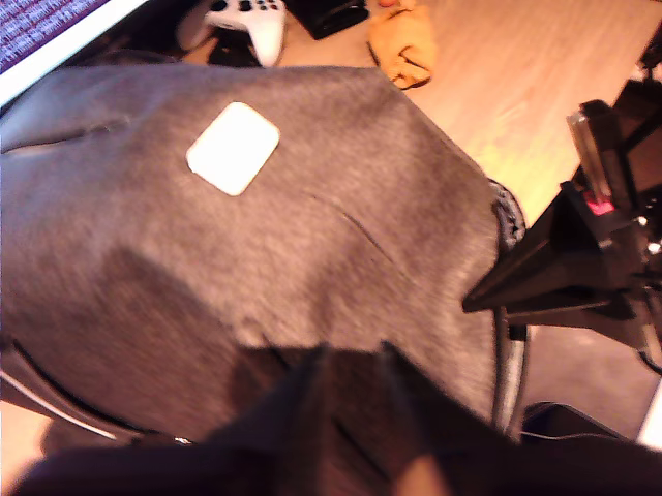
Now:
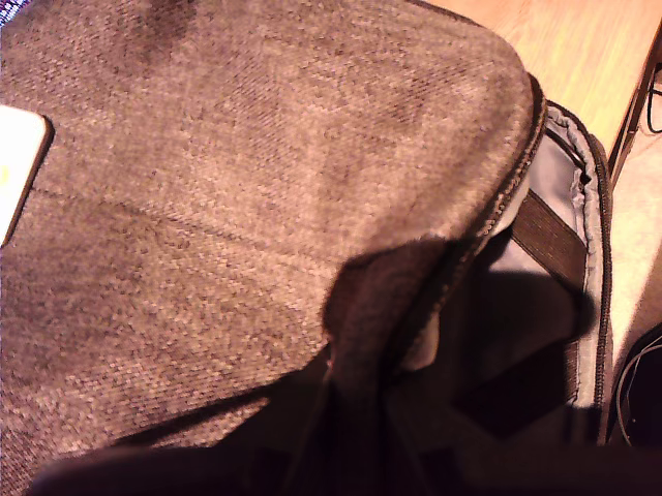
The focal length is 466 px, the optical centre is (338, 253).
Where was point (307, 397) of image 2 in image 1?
on the gripper
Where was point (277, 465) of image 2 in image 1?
on the gripper
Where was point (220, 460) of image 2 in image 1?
on the gripper
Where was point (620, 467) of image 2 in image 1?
on the gripper
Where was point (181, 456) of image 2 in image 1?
on the gripper
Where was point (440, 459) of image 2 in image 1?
on the gripper
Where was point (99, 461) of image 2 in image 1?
on the gripper
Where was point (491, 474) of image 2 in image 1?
on the gripper
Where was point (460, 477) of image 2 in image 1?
on the gripper
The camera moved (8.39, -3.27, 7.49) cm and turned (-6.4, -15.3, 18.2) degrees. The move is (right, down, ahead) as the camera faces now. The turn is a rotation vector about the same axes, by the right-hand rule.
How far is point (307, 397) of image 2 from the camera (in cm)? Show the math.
Same point in image 1: it moves with the camera, so can't triangulate
Depth by eye: about 9.7 cm
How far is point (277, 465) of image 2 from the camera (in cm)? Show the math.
Same point in image 1: it moves with the camera, so can't triangulate
Depth by eye: about 6.8 cm
